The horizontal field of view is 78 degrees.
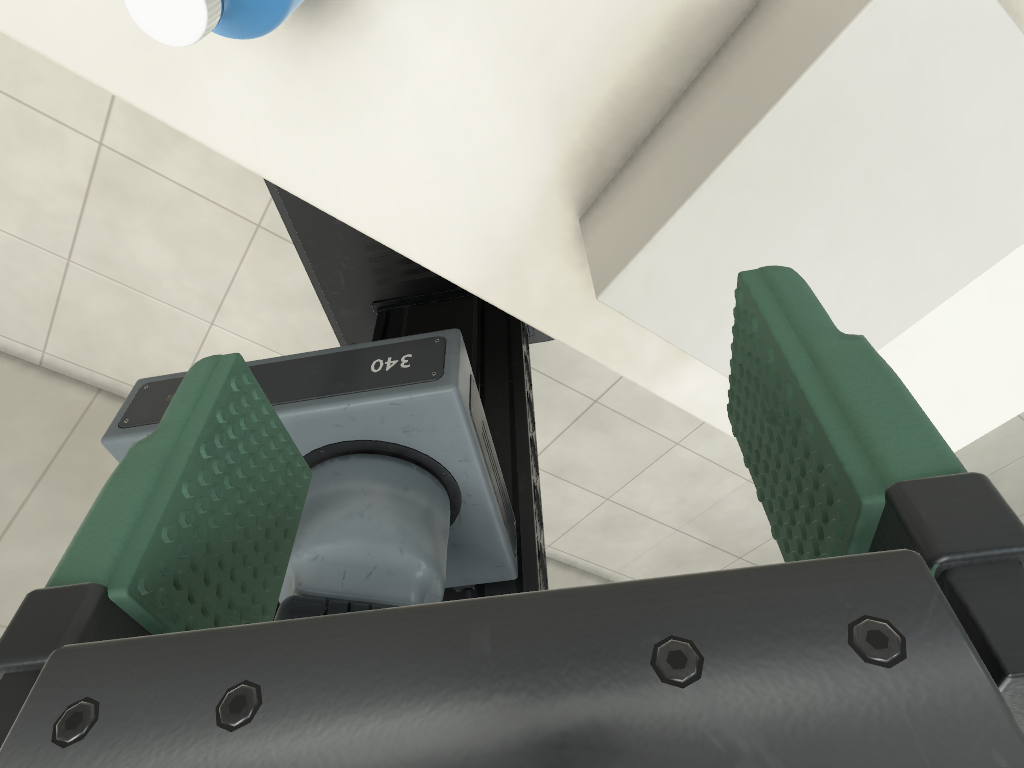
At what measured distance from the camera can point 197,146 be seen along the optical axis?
1.18 metres

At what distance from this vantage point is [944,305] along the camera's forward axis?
500 mm

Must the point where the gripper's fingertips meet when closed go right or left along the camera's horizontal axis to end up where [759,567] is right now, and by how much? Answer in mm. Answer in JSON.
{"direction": "right", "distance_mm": 28}

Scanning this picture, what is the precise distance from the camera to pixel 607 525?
2.03 meters

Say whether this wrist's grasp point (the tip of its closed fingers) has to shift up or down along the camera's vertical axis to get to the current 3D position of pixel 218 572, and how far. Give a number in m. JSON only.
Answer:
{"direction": "down", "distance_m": 0.032}

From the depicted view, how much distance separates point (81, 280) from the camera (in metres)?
1.37

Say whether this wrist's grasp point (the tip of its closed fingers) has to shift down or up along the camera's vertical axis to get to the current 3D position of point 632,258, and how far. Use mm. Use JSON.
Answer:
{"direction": "up", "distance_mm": 71}

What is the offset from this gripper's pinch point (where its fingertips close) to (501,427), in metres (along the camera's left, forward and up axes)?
(0.011, 0.723, -0.059)

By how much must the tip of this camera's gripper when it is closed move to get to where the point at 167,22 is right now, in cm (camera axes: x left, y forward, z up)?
(11.7, 8.8, 12.6)

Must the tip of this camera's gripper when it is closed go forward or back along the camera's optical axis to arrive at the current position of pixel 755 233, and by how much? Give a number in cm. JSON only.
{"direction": "forward", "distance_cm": 21.8}

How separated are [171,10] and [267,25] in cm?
6.5

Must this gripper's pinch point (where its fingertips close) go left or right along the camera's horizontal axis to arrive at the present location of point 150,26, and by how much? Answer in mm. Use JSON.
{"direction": "left", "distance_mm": 123}

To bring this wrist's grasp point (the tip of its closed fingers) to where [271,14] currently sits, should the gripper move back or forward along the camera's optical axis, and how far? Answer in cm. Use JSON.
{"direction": "forward", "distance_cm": 13.9}

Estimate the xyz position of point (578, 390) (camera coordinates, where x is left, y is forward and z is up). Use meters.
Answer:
(-0.171, 1.628, -0.017)

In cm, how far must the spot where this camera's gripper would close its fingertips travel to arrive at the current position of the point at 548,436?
161.9

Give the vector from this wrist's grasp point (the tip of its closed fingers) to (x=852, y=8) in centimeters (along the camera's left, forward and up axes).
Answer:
(-15.6, 15.2, 16.9)

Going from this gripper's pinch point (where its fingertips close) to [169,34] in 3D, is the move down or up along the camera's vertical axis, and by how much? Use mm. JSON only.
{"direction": "up", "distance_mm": 123}

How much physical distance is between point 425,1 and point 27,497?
1440 millimetres

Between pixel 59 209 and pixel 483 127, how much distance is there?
123.9cm

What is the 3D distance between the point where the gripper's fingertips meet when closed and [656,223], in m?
0.25
